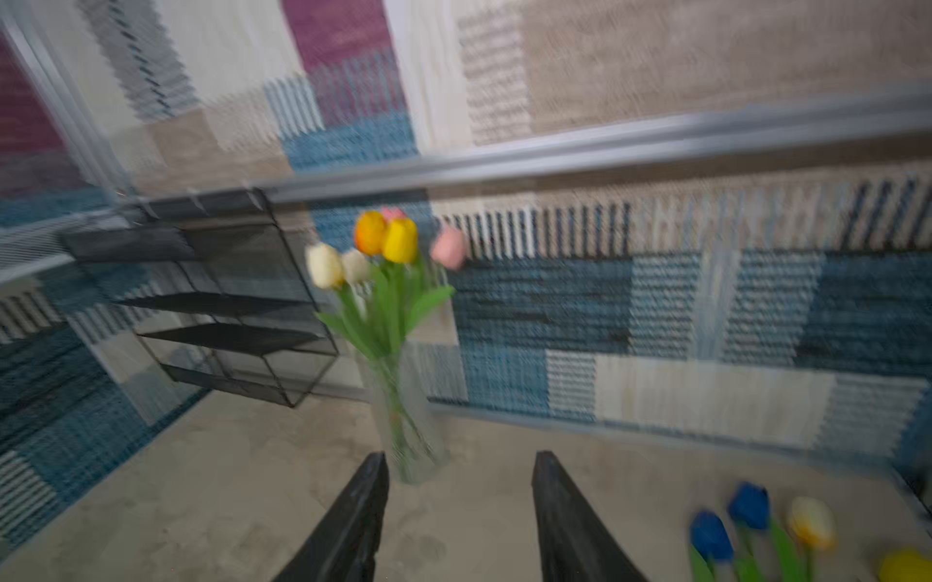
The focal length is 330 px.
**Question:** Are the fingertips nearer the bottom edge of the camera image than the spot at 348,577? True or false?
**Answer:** False.

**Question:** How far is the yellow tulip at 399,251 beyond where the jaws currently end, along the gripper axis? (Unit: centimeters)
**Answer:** Approximately 25.7cm.

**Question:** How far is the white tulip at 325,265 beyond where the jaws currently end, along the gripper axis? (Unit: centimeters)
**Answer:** Approximately 24.7cm.

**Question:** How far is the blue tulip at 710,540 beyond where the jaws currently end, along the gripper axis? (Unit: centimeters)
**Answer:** Approximately 11.9cm.

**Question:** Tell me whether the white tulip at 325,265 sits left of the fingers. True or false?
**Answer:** True.

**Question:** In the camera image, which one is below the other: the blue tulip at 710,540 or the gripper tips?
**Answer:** The blue tulip at 710,540.

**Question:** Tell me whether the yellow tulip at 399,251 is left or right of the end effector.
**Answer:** Left.

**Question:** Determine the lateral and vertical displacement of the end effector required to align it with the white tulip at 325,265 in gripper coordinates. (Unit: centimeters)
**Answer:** Left by 13.4cm; down by 4.4cm.

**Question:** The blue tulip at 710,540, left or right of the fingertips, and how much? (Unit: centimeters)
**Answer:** Right by 24.9cm.

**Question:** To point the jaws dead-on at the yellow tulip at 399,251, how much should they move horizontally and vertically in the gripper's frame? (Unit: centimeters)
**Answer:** Left by 5.9cm; down by 3.4cm.

